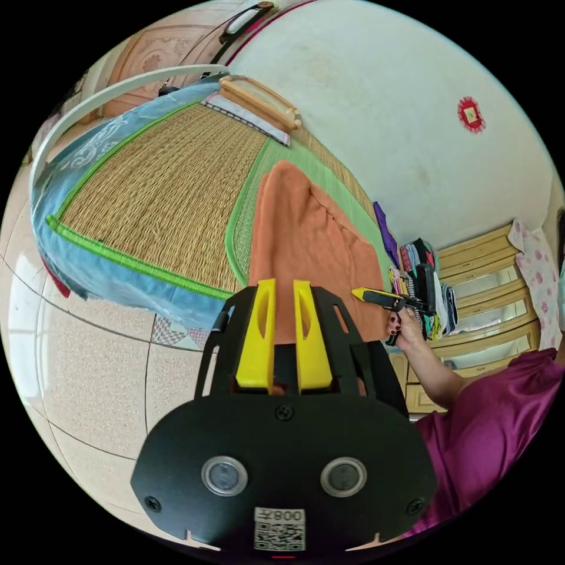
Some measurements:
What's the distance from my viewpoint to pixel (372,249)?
871 millimetres
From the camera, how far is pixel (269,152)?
581 millimetres
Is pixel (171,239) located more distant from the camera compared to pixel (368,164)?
no
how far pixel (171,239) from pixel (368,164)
1782 millimetres
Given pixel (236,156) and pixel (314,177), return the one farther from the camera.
pixel (314,177)
